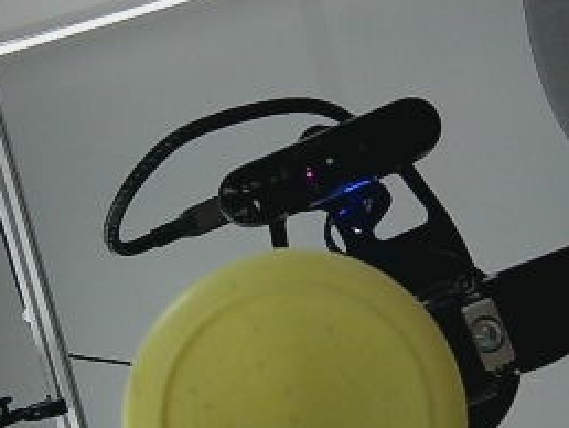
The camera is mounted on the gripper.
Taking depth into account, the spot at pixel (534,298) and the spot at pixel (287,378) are 5.1 in apart.
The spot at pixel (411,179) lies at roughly 15.6 in from the camera.
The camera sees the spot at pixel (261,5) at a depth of 100.2 in.
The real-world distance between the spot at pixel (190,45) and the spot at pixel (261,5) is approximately 7.9 in.
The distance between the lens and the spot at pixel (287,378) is 8.0 in.
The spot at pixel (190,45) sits 101.3 in from the camera.
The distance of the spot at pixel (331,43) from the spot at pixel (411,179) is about 85.1 in.
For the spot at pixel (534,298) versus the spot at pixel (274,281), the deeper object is the spot at pixel (534,298).
